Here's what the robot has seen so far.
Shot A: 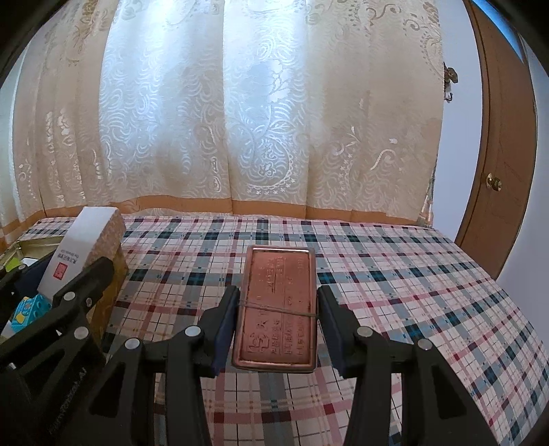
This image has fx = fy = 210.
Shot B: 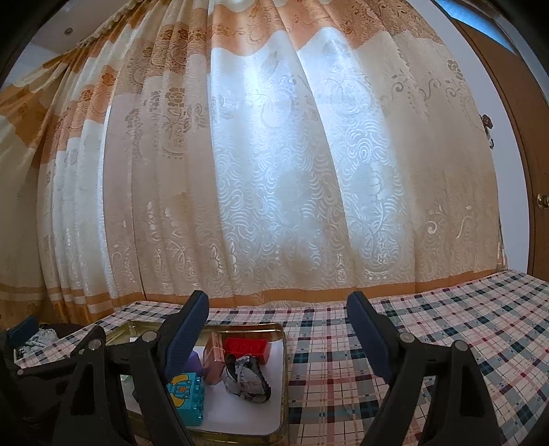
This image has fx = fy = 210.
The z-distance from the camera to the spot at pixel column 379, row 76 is 37.1 cm.
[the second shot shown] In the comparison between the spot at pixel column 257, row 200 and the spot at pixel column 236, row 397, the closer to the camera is the spot at pixel column 236, row 397.
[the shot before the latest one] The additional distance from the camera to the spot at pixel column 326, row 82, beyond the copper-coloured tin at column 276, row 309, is 19.1 cm.
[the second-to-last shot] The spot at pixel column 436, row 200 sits 48.7 cm from the camera.
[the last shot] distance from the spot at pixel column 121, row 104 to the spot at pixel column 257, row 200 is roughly 58.8 cm
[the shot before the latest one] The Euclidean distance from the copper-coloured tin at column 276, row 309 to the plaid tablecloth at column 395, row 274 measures 25.8 cm.
